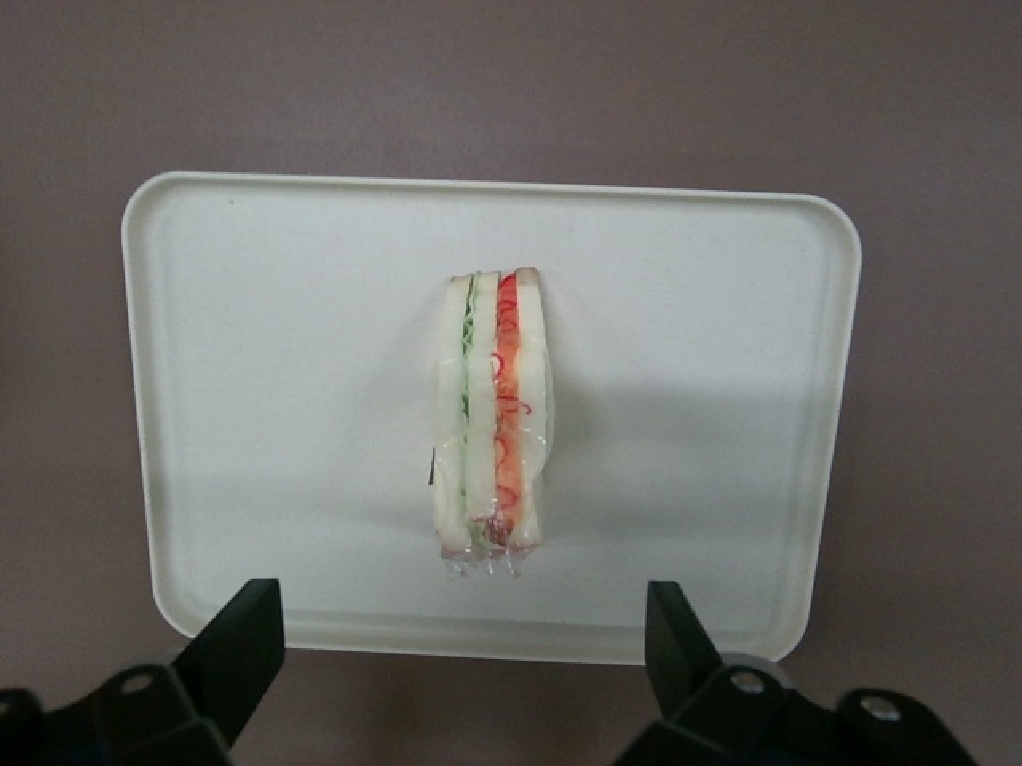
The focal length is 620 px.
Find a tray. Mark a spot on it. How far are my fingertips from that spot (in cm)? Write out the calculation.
Where the fingertips would meet: pixel (469, 589), depth ≈ 16.3 cm
Tray: pixel (285, 294), depth ≈ 32.9 cm
Forward = object depth − fingertip depth = 32.9 − 16.3 = 16.6 cm
Right of the fingertips ≈ -11.0 cm
Down from the fingertips ≈ -10.4 cm
Total distance = √(forward² + right² + down²) = √(16.6² + (-11.0)² + (-10.4)²) = 22.5 cm
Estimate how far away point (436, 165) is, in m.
0.313
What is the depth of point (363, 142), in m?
0.312
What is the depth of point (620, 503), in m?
0.346
